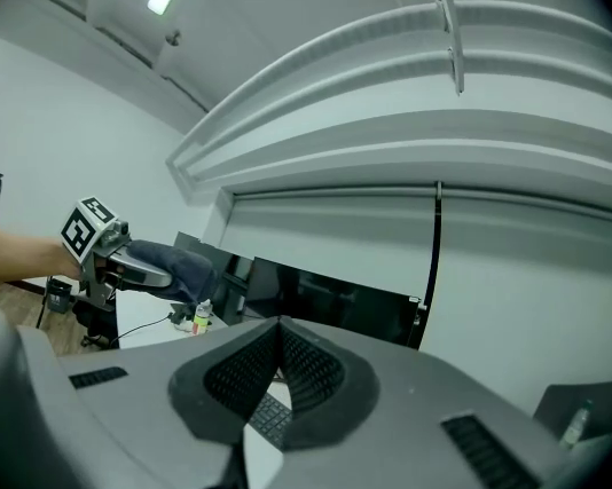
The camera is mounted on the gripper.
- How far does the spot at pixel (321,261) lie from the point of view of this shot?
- 104.5 cm
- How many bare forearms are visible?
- There is one bare forearm visible.
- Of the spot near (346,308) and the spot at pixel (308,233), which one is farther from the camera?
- the spot at pixel (308,233)
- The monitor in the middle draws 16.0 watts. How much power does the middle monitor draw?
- The middle monitor draws 16.0 watts.
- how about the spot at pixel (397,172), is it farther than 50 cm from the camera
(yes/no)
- yes
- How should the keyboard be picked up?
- Hold it by its edges, avoiding the keys.
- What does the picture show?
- A wide-angle view over a gripper shows an office-like room with dark screens, a keyboard, a white desk, and an arm at the left holding a device with black-and-white markers.
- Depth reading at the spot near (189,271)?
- 23.8 cm
